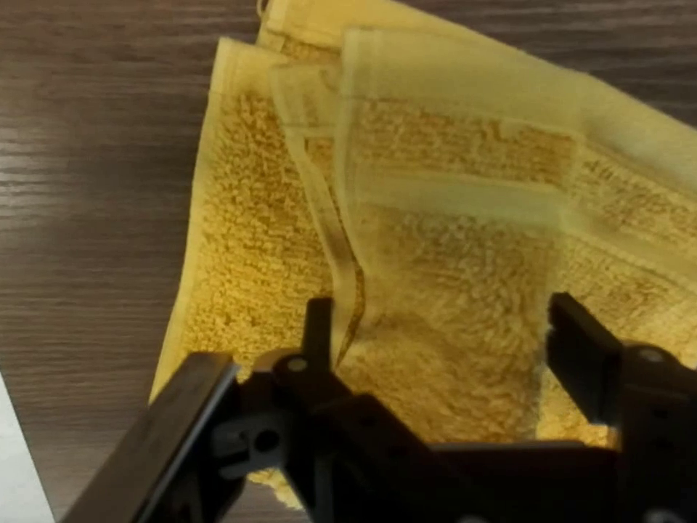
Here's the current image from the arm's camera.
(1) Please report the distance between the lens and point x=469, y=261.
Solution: Approx. 15 cm.
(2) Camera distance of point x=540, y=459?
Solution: Approx. 9 cm.
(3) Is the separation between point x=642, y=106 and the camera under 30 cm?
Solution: Yes.
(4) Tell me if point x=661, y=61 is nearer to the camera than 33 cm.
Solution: Yes.
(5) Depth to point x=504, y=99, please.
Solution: Approx. 14 cm.
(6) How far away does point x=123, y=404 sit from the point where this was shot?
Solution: Approx. 21 cm.
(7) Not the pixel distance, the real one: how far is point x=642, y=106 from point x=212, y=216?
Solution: Approx. 12 cm.
